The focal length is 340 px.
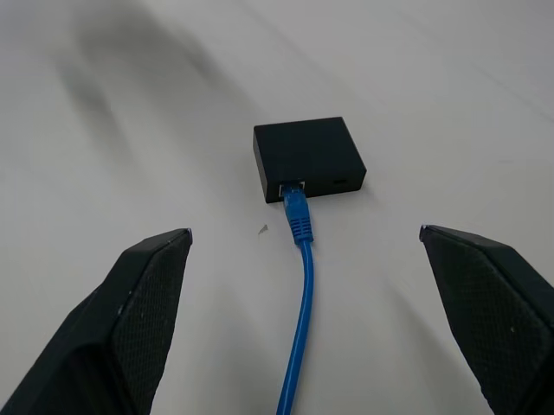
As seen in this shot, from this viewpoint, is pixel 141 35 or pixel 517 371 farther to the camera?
pixel 141 35

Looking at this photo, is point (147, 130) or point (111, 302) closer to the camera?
point (111, 302)

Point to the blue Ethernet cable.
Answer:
(308, 266)

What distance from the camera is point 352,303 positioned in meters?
0.160

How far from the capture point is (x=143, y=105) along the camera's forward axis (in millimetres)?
228

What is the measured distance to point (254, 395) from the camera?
5.26 inches

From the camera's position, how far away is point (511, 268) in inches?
2.69

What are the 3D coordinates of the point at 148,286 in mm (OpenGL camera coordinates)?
(-25, -16, -69)

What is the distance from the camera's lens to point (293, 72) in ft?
0.852

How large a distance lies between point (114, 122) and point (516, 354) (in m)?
0.229

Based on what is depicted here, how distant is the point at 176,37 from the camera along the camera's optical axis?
275 mm

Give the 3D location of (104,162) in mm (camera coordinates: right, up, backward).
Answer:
(-99, 26, -200)

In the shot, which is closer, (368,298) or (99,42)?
(368,298)

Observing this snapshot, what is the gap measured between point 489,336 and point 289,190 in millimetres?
124

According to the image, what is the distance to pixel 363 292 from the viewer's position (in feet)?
0.535

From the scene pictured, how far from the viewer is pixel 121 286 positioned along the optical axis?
0.065 metres

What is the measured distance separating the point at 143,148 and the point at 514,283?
19.7cm

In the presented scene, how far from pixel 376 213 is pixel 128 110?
0.172m
